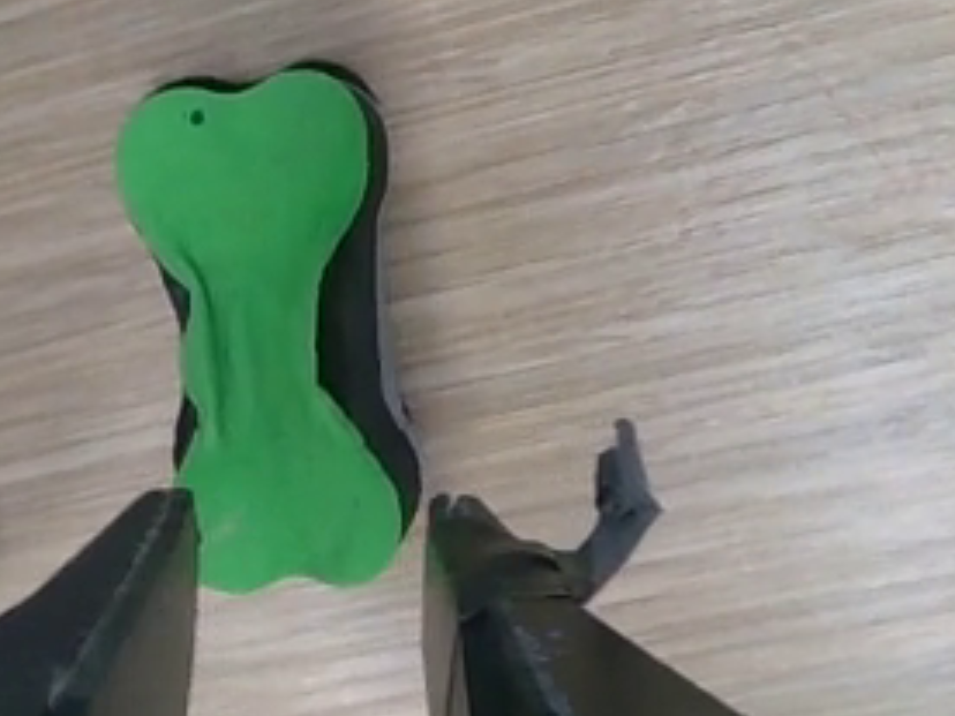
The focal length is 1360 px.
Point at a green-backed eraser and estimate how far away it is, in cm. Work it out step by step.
Pixel: (250, 185)
Opposite edges: (244, 83), (294, 575)
Span in the image = sqrt((294 - 244)**2 + (575 - 83)**2) = 495 px
True span ~ 6.9 cm
Distance from the camera = focal length * true span / span in the image = 1360 * 6.9 / 495 = 19.0 cm
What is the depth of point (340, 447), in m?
0.189
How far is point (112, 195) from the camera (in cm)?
20.9
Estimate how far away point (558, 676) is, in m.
0.091
